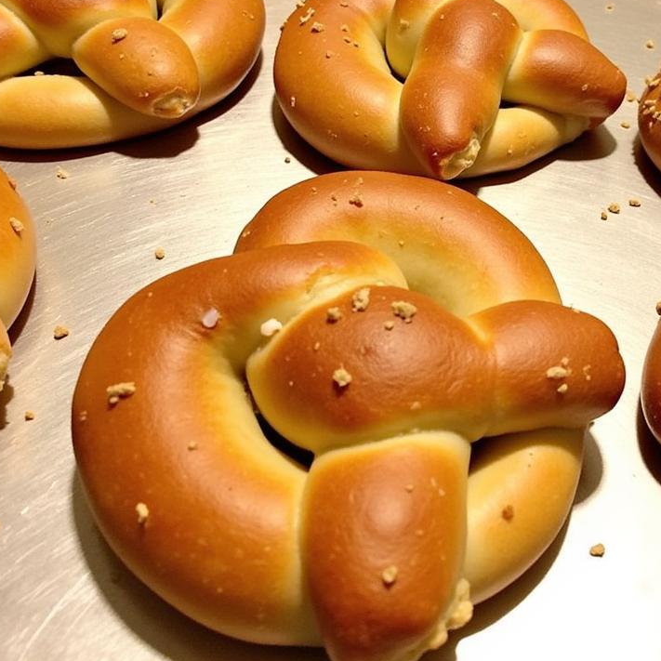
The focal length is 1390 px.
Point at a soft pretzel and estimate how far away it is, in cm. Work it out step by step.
Position in the image: (359, 397)
Edges: (100, 526), (584, 313)
Span in pixels = √((584 − 100)² + (526 − 313)²) = 529 px
Real span ≈ 12.3 cm
Distance from the camera = focal length × real span / span in pixels = 1390 × 12.3 / 529 = 32.3 cm
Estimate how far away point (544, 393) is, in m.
0.329
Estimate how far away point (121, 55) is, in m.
0.409
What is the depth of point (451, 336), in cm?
32.6
